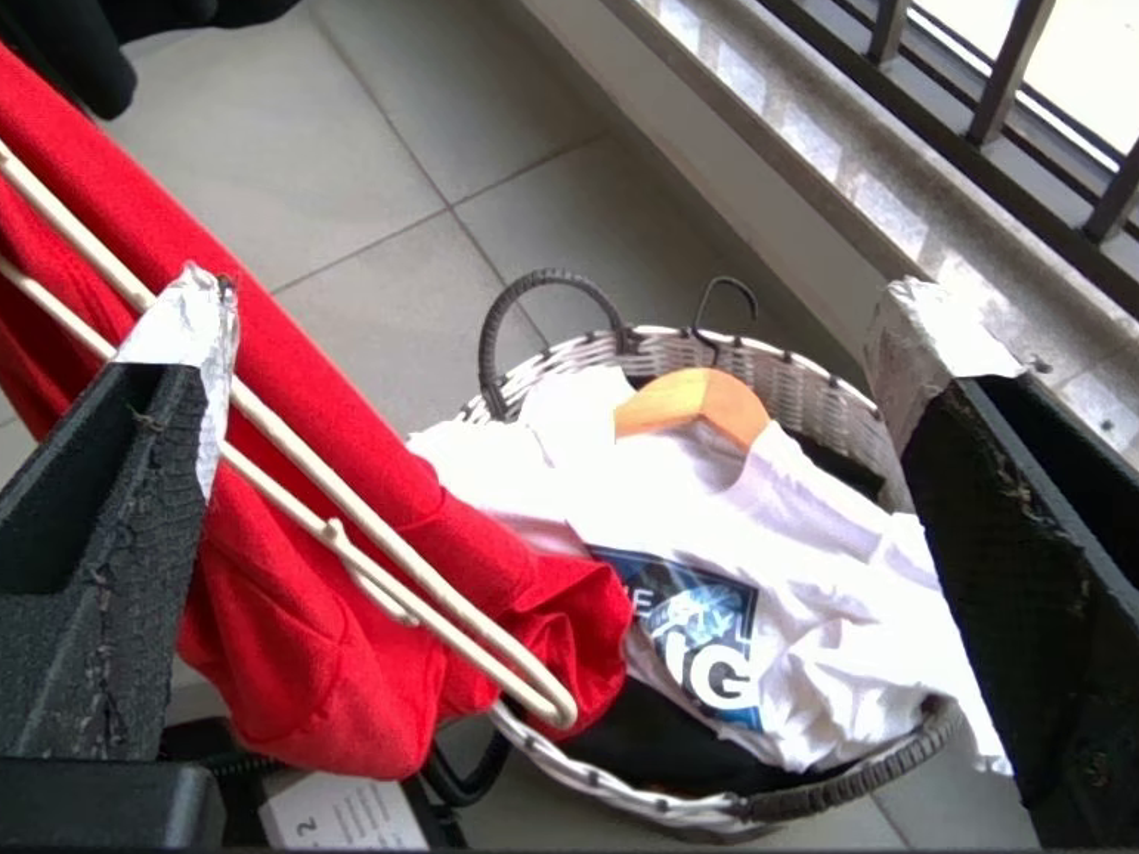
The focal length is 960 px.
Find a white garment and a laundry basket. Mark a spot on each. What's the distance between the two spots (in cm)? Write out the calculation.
White garment: at (792, 636), depth ≈ 62.8 cm
Laundry basket: at (819, 407), depth ≈ 74.7 cm
Offset across the image ≈ 15.5 cm
Depth offset = 74.7 - 62.8 = 11.9 cm
Straight-line distance = √(offset across the image² + depth offset²) = √(15.5² + 11.9²) = 19.5 cm
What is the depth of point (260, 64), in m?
1.591
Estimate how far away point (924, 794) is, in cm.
86.5
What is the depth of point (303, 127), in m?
1.485
